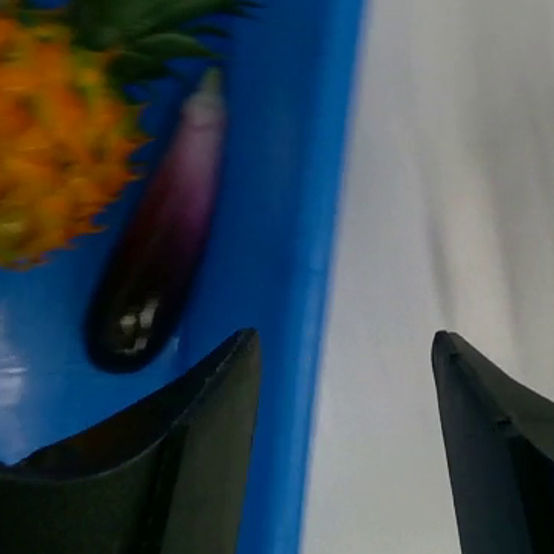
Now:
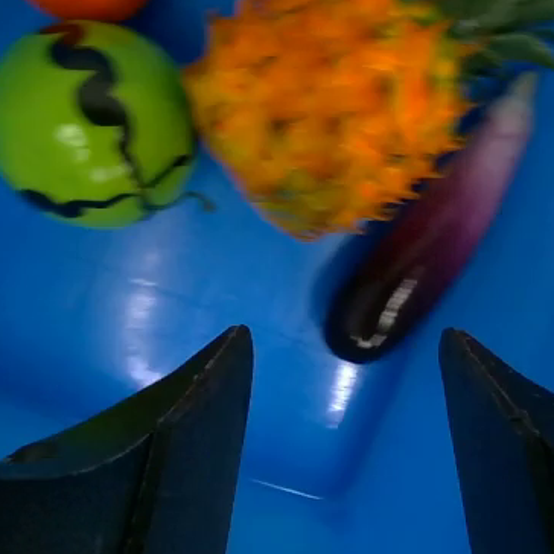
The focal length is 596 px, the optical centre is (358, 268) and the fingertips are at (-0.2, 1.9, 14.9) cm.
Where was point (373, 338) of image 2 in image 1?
[137, 343]
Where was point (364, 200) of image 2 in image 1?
[58, 215]
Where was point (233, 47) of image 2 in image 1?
out of view
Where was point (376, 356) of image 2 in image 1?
[148, 361]
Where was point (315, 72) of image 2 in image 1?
out of view
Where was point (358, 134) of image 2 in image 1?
[15, 153]
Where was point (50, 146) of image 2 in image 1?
out of view
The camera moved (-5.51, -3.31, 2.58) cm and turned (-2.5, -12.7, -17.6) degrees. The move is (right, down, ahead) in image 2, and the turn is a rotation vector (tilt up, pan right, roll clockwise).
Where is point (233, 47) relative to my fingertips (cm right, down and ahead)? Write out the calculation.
Same point in image 1: out of view, so can't triangulate
Estimated depth ≈ 21.1 cm
Right of the camera = (x - centre x) * depth / focal length = (233 - 358) * 21.1 / 596 = -4.4 cm
Down from the camera = (y - centre y) * depth / focal length = (47 - 268) * 21.1 / 596 = -7.8 cm
From the fingertips = (right, down, depth) - fingertips = (-4.4, -7.8, 21.1) - (-0.2, 1.9, 14.9) = (-4.2, -9.7, 6.2) cm
Between the fingers? no
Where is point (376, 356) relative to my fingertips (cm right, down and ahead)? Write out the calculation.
Same point in image 1: (148, 361)
Lens distortion: small
Corrected for the turn = (148, 361) rotated by (2.5, 12.7, 17.6) degrees = (273, 286)
Disparity in x = 273 - 376 = -103 px
Pixels from centre = 273 - 358 = -85 px
Depth = (focal length * move right - pixels from centre * move ahead) / disparity = (596 * (-5.51) - (-85) * 2.58) / (-103) = (-3283.96 - (-219.3)) / (-103) = -3064.66 / (-103) = 29.8 cm
Right of the camera = (x - centre x) * depth / focal length = (376 - 358) * 29.8 / 596 = 0.9 cm
Down from the camera = (y - centre y) * depth / focal length = (356 - 268) * 29.8 / 596 = 4.4 cm
From the fingertips = (right, down, depth) - fingertips = (0.9, 4.4, 29.8) - (-0.2, 1.9, 14.9) = (1.1, 2.5, 14.9) cm
Between the fingers? no
